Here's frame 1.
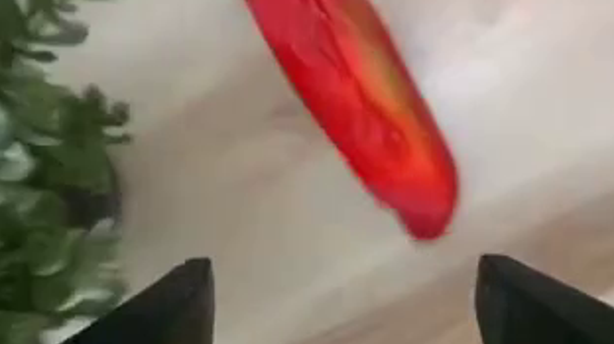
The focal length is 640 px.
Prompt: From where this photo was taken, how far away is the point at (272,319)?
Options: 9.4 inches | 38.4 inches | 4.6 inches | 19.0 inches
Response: 9.4 inches

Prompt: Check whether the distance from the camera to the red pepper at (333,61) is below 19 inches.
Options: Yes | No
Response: Yes

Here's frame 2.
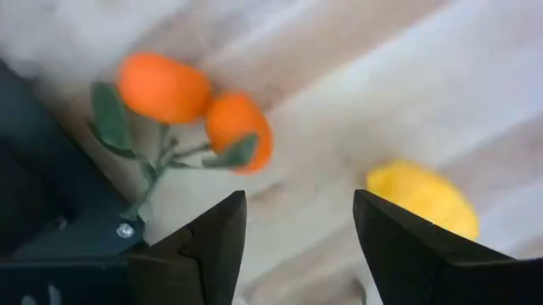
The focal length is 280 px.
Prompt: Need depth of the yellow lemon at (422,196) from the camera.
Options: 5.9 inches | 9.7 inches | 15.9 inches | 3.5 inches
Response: 5.9 inches

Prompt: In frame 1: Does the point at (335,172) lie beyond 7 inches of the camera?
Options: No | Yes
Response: Yes

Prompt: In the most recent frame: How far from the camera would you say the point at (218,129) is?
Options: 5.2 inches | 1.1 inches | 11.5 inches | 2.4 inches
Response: 5.2 inches

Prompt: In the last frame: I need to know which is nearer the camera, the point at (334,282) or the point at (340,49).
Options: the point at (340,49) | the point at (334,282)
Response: the point at (340,49)

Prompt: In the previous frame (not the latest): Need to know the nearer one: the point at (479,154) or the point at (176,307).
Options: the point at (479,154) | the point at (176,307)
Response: the point at (176,307)

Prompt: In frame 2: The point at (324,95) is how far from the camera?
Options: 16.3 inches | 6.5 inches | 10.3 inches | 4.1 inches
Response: 6.5 inches

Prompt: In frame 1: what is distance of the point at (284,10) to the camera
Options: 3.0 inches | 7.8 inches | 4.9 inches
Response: 7.8 inches

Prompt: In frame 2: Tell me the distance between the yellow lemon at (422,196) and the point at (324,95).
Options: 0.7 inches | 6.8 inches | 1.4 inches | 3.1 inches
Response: 3.1 inches

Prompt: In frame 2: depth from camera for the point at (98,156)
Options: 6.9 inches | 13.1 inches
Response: 6.9 inches

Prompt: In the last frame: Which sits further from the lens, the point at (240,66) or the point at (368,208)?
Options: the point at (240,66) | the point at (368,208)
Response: the point at (240,66)

